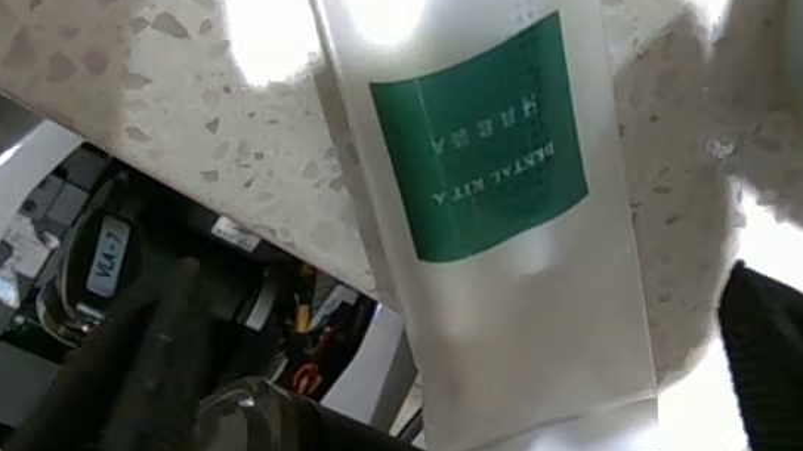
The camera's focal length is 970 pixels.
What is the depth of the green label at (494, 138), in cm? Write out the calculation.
True size ≈ 2.6 cm
Opposite edges: (394, 168), (574, 116)
Size in pixels = √((574 − 394)² + (168 − 116)²) = 187 px
Depth = focal length × true size ÷ size in pixels = 970 × 2.6 ÷ 187 = 13.5 cm
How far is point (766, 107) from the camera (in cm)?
15.1
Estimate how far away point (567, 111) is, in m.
0.132
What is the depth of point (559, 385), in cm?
16.3
